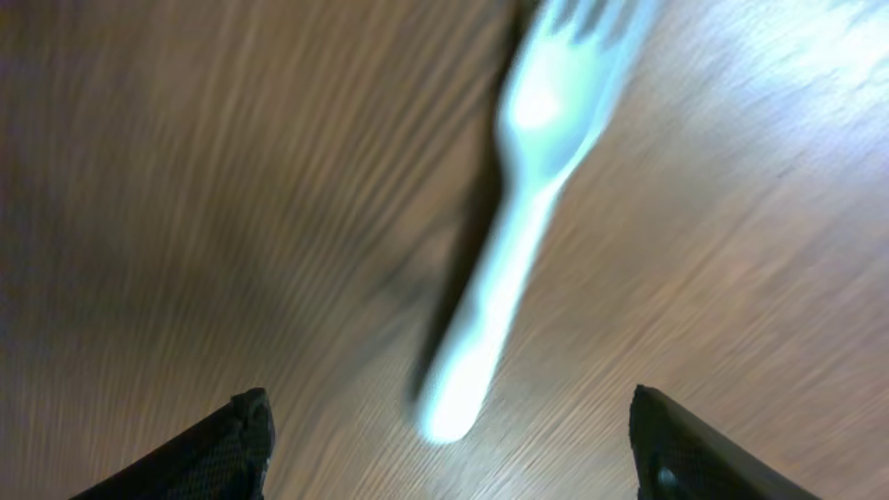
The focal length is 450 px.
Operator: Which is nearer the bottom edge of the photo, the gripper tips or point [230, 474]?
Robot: Point [230, 474].
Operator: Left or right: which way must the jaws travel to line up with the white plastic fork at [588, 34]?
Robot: Right.
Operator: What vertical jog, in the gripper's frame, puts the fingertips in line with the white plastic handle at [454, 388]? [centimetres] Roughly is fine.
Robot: Down by 3 cm.
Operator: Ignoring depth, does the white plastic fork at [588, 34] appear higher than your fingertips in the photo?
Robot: Yes.
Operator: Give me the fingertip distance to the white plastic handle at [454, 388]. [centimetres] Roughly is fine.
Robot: 5 cm.
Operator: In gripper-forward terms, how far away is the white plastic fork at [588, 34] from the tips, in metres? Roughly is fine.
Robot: 0.04 m.
